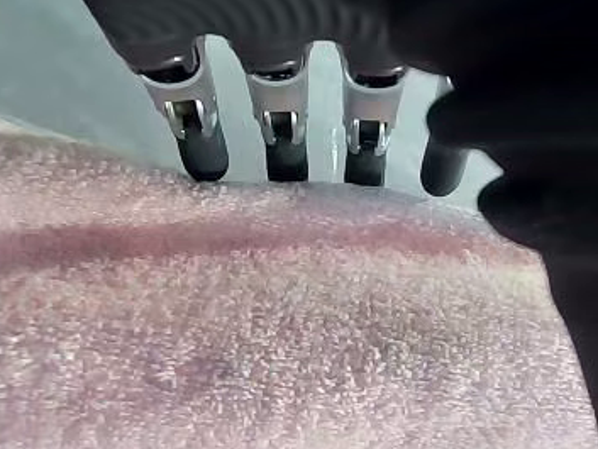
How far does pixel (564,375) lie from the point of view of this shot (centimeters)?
It's roughly 12.1 centimeters from the lens.
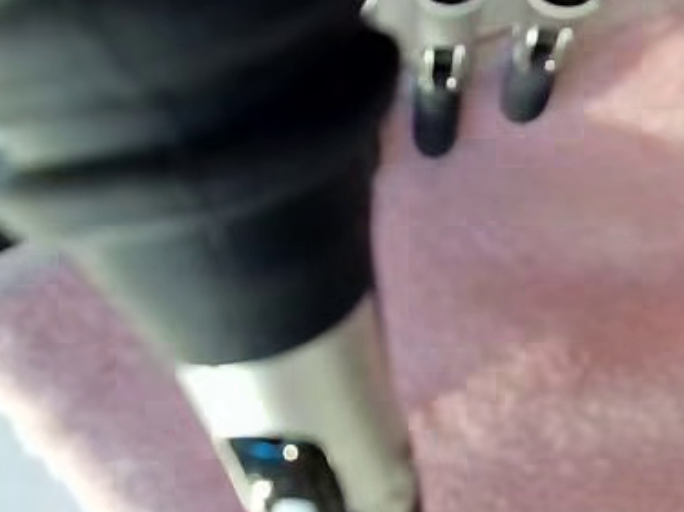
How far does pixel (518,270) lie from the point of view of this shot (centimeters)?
It's roughly 15.4 centimeters from the lens.
